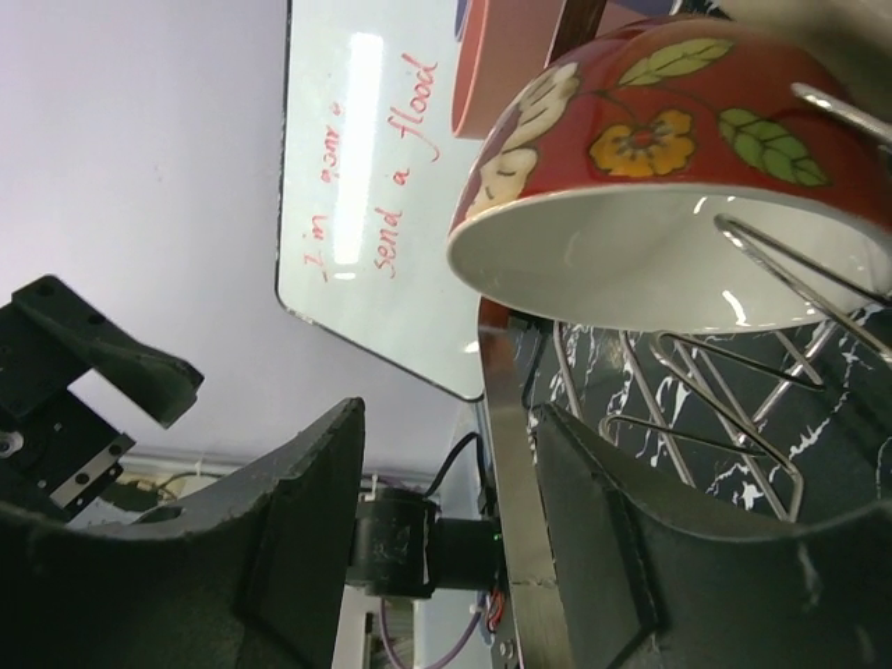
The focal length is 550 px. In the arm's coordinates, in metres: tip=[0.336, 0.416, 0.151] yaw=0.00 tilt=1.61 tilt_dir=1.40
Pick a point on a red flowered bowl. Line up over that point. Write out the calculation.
Red flowered bowl: at (666, 126)
Going straight down, the gripper lands at: (869, 480)
Error right in the image: about 0.084 m (measured in the arm's xy plane; from this camera angle, the point appears left of the landing spot)
Error up in the image: about 0.003 m
Image right, in the arm's axes = (cos(yaw), sin(yaw)) = (cos(0.00), sin(0.00)) = (1.000, 0.000)
Image up, in the arm's axes = (-sin(yaw), cos(yaw)) = (0.000, 1.000)
Move = error right * image right + error up * image up = 0.084 * (1.000, 0.000) + 0.003 * (0.000, 1.000) = (0.084, 0.003) m
Target = tip + move = (0.336, 0.416) + (0.084, 0.003) = (0.420, 0.419) m
Length of the move = sqrt(0.084^2 + 0.003^2) = 0.084 m
Lined up before moving (within 0.02 m)? 0.084 >= 0.02, so no
